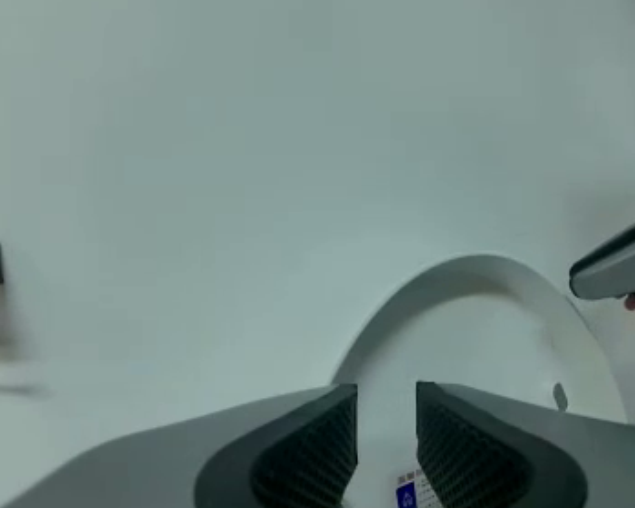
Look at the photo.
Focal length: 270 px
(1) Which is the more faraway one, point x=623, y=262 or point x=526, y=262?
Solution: point x=526, y=262
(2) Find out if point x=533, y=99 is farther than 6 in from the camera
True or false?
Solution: True.
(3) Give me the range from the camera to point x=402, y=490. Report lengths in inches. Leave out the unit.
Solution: 7.5
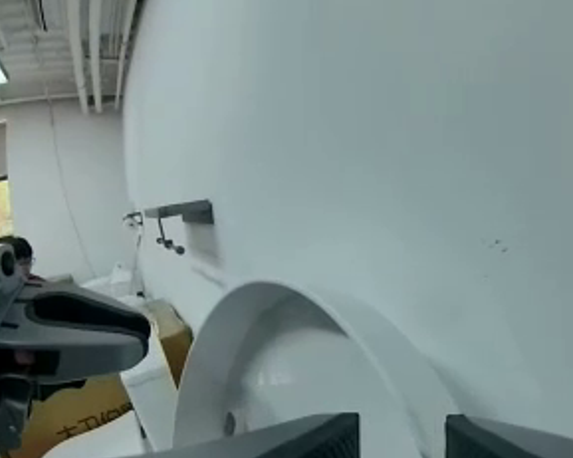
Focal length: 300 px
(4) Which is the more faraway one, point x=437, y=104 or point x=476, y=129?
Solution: point x=437, y=104
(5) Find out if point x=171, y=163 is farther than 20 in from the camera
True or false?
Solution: True.
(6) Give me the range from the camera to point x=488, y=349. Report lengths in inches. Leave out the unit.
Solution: 6.1
